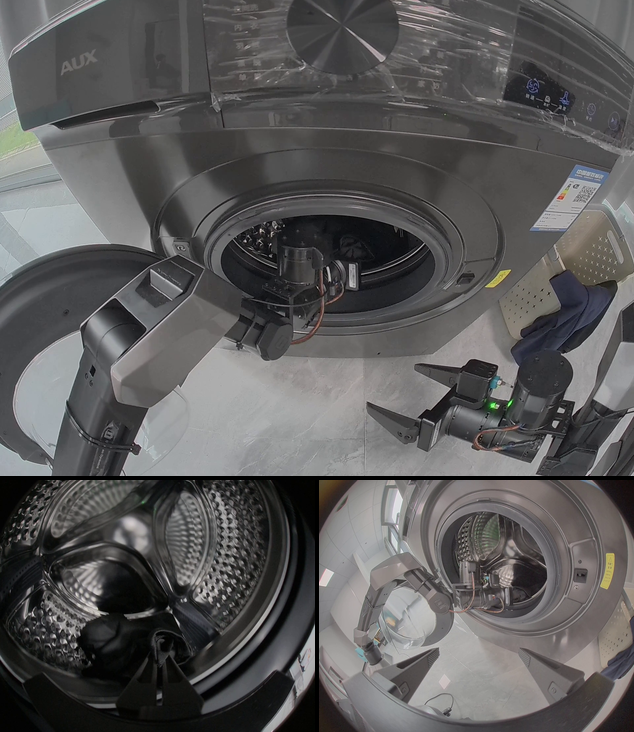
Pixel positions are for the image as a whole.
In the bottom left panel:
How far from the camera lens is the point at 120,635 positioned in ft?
0.476

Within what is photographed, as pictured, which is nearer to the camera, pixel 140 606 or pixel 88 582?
pixel 88 582

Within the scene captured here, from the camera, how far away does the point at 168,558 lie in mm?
197

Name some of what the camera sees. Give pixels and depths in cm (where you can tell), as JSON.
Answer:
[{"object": "dark garment", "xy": [111, 641], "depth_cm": 13.9}, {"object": "drum", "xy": [230, 545]}]

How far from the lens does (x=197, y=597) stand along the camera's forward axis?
0.271 metres

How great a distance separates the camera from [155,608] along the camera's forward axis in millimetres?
283

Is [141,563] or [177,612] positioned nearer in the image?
[141,563]

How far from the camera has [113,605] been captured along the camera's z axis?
0.241 metres

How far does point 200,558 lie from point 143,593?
8.57 inches

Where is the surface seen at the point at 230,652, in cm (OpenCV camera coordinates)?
(8.6, 5.5, 7.3)

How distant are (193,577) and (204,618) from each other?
0.150 meters

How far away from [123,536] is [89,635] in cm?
21.3

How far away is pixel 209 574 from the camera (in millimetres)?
233

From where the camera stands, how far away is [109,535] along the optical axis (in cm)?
12.5

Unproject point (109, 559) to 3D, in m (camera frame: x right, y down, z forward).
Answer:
(-0.105, -0.102, 0.159)

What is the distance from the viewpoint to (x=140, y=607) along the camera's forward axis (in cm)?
27.4

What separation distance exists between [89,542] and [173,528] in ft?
0.620
